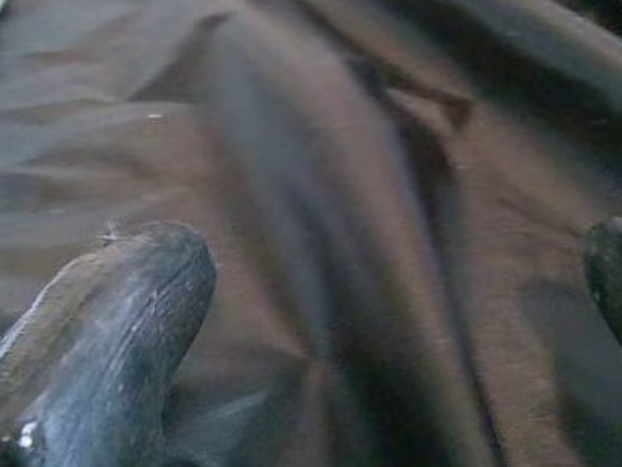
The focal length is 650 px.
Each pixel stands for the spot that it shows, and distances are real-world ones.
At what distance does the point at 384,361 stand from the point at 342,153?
5.2 centimetres

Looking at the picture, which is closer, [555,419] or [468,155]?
[555,419]

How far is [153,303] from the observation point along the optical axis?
0.261ft

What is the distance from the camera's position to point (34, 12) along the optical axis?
0.705ft

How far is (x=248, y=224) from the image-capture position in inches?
5.45

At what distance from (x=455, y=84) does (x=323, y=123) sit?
0.134ft

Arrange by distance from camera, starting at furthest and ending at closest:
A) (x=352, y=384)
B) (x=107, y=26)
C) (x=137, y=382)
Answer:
(x=107, y=26) > (x=352, y=384) > (x=137, y=382)

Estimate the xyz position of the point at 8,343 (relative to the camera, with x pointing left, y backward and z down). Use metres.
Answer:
(0.030, -0.068, 0.011)

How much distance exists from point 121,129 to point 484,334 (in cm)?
10.4

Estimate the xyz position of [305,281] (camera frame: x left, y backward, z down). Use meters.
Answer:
(0.001, -0.127, 0.009)

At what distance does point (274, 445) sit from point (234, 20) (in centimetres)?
13.7

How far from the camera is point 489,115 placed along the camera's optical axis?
160 millimetres

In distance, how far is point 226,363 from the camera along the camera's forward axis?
116 mm

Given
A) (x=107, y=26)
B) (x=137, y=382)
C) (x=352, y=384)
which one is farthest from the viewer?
(x=107, y=26)

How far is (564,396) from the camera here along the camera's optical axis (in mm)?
106

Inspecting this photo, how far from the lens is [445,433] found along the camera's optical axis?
0.103 metres

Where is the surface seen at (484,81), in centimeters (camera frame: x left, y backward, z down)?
(-4.6, -16.7, -4.0)

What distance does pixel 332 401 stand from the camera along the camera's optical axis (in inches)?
4.36

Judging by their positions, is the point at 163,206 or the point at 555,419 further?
the point at 163,206

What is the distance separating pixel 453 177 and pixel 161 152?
0.231 feet

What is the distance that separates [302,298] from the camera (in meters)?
0.125

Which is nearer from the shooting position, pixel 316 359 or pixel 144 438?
pixel 144 438

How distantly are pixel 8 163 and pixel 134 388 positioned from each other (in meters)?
0.103
